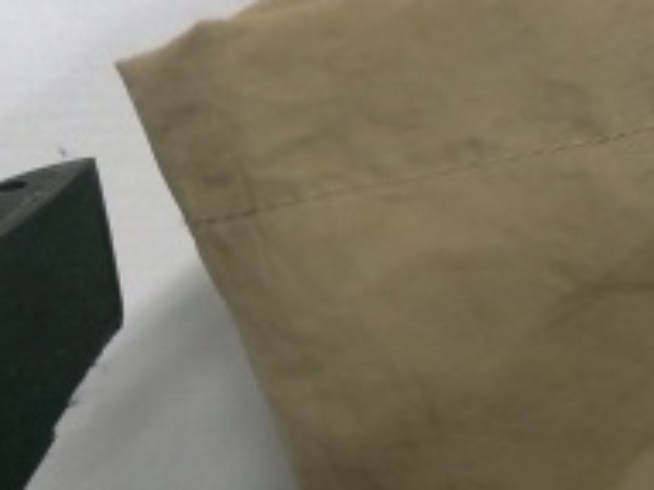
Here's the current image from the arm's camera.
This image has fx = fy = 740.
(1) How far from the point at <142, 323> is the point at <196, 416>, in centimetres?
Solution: 1.9cm
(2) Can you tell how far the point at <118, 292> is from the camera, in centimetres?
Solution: 10.1cm
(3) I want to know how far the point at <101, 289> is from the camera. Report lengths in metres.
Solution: 0.096m
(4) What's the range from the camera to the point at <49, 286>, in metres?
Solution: 0.085m
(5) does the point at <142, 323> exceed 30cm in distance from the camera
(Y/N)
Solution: N
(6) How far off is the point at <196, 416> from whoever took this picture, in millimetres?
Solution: 131mm
